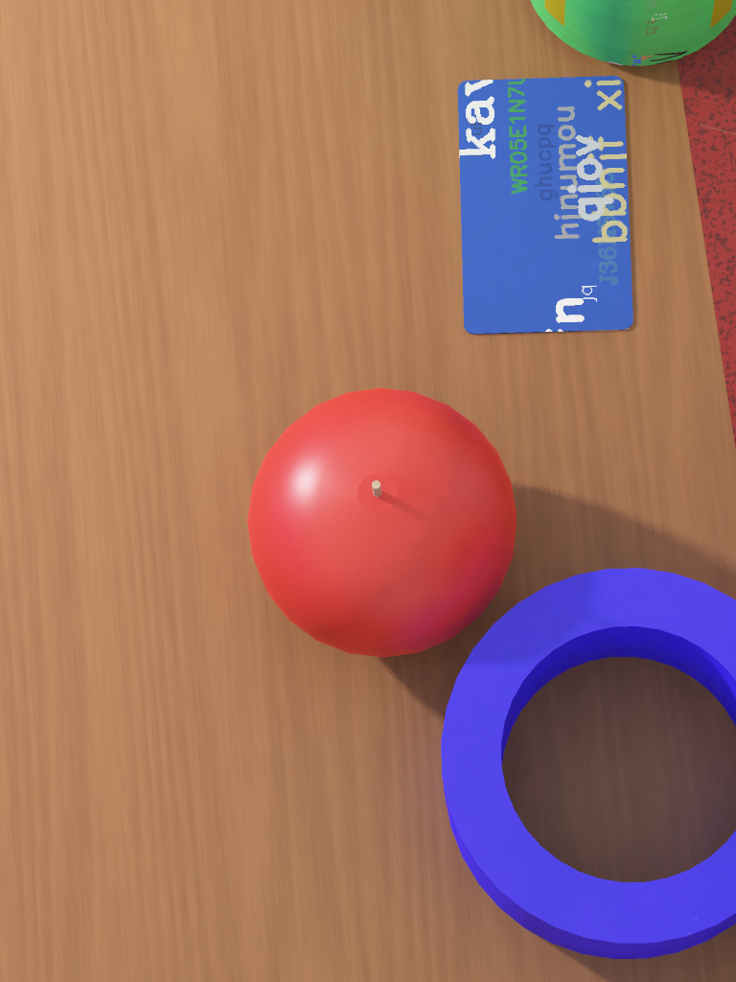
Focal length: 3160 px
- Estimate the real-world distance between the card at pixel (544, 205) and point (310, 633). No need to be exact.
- 0.17 m
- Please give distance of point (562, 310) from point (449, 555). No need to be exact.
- 0.12 m
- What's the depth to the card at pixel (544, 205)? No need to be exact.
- 1.02 m
